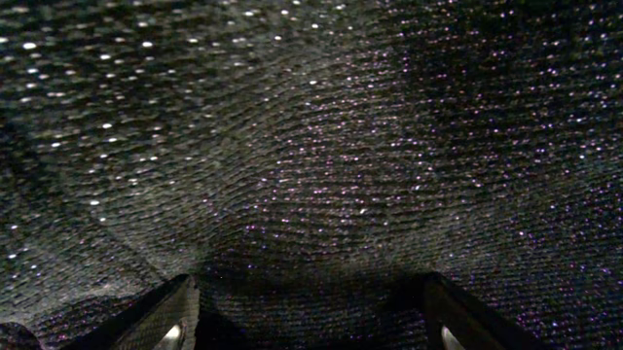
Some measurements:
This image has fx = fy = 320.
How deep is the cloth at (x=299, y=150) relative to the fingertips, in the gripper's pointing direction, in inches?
0.4 inches
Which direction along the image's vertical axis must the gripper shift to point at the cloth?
up
